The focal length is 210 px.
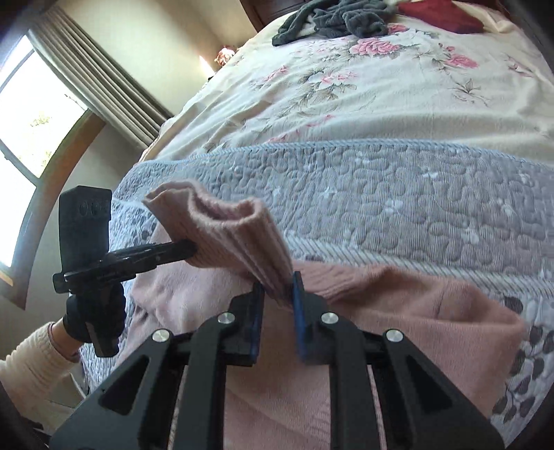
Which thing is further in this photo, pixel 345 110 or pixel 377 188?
pixel 345 110

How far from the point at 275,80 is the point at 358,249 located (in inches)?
19.79

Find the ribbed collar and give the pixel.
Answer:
(228,228)

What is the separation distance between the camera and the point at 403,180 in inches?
8.10

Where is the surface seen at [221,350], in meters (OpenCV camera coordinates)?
(-0.020, 0.044, 0.064)

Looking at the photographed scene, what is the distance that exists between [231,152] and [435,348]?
0.410m

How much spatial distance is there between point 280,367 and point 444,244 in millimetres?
178

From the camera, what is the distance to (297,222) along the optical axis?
260mm

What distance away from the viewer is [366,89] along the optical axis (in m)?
0.314

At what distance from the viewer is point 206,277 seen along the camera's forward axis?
0.239 metres

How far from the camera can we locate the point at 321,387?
125mm

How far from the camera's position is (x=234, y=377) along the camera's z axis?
158 mm

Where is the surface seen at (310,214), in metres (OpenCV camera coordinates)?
(0.040, -0.015, 0.256)

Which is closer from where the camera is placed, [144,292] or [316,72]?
[144,292]

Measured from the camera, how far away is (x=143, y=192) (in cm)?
53.7

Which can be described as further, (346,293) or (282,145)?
(282,145)

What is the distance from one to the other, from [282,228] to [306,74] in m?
0.424

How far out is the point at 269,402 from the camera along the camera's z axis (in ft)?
0.437
